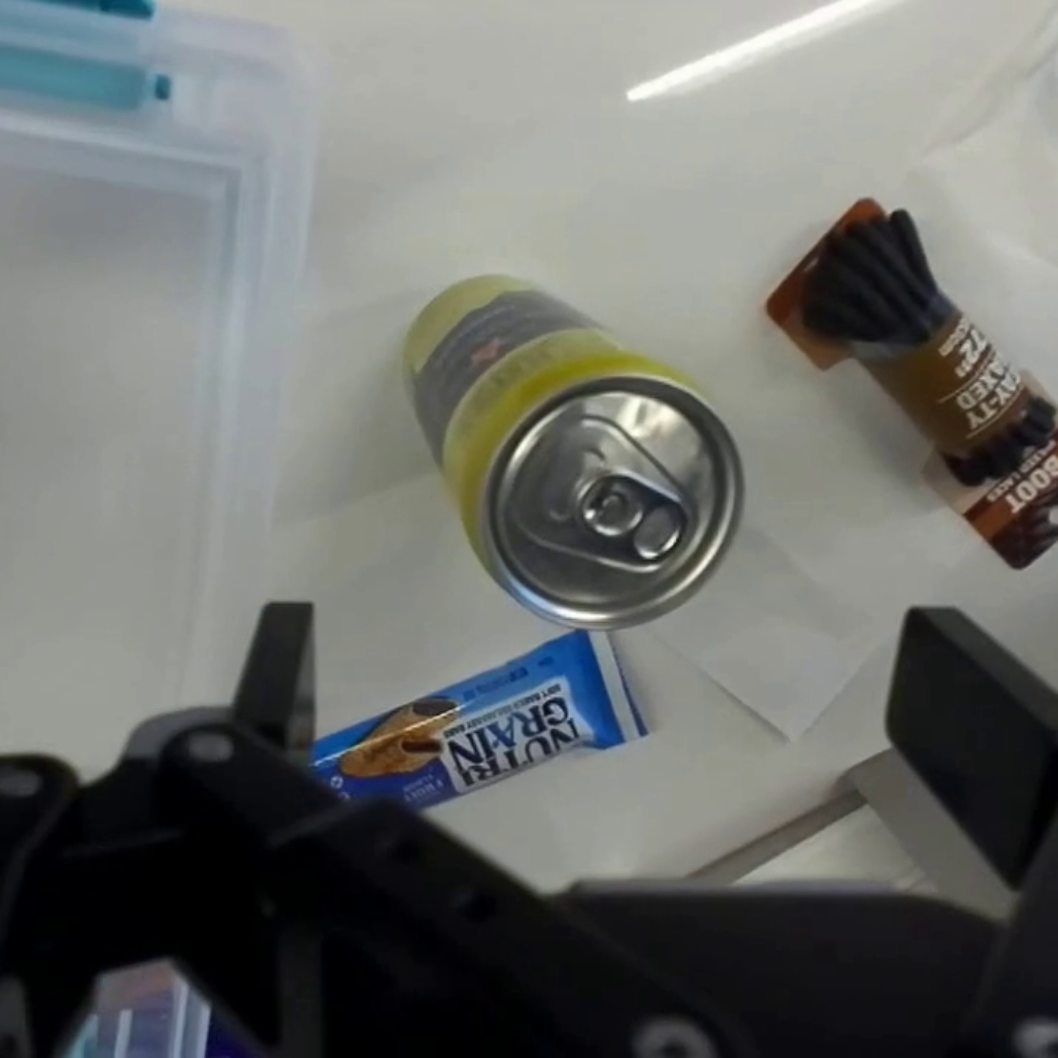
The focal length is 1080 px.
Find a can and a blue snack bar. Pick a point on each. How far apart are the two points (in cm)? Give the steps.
Can: pixel (582, 445), depth ≈ 21.1 cm
Blue snack bar: pixel (542, 707), depth ≈ 37.9 cm
Offset in the image plane ≈ 8.0 cm
Depth offset = 37.9 - 21.1 = 16.8 cm
Total distance = √(offset in the image plane² + depth offset²) = √(8.0² + 16.8²) = 18.6 cm
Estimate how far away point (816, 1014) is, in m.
0.08
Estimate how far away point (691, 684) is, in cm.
39.7
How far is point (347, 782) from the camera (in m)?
0.38
